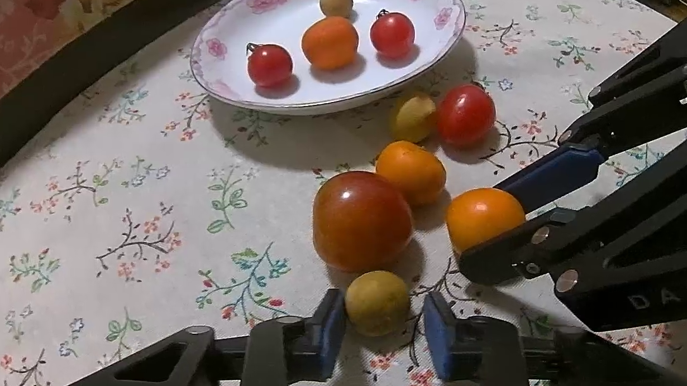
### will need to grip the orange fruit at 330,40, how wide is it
approximately 3.4 cm

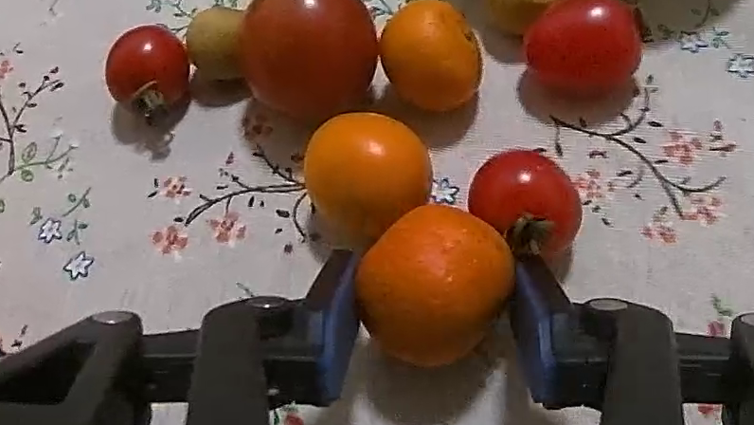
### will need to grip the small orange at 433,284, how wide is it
approximately 3.0 cm

